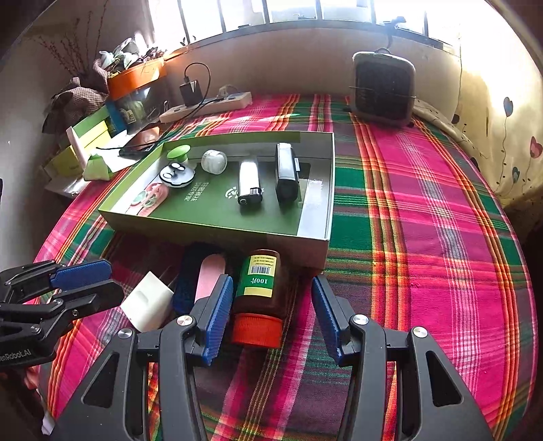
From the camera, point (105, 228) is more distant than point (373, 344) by 15 centimeters.
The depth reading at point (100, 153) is 28 centimeters.
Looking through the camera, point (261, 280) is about 11 centimeters away.
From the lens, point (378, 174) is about 21 centimeters away.
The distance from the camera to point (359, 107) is 30 centimeters.
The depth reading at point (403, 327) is 11 centimeters.
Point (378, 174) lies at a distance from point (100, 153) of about 45 centimeters.
